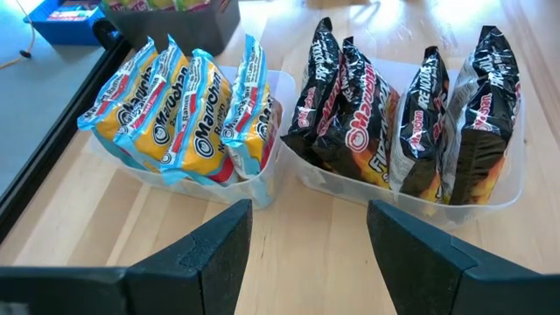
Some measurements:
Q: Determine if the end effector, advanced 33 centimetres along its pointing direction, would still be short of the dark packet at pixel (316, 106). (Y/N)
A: N
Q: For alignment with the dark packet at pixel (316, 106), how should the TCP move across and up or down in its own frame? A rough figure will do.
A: Slide 2 centimetres right and 2 centimetres up.
